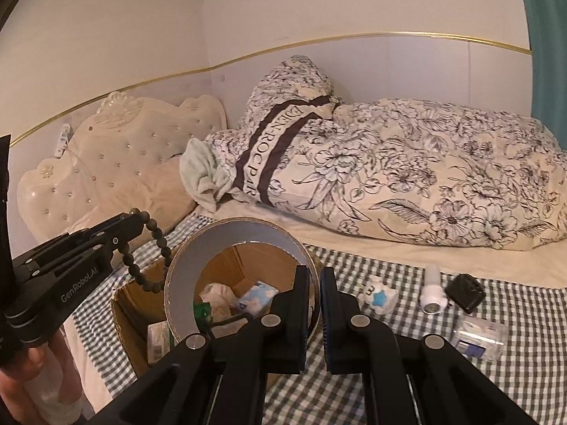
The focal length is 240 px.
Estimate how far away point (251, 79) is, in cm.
142.4
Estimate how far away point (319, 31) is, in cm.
106.2
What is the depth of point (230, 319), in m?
0.359
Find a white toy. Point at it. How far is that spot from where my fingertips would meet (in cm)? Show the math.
Where the fingertips would meet: pixel (315, 277), depth ≈ 12.9 cm
White toy: pixel (380, 296), depth ≈ 37.6 cm
Forward = object depth - fingertip depth = 37.6 - 12.9 = 24.7 cm
Right of the fingertips ≈ 11.1 cm
Down from the fingertips ≈ 10.7 cm
Straight-line distance = √(forward² + right² + down²) = √(24.7² + 11.1² + 10.7²) = 29.1 cm
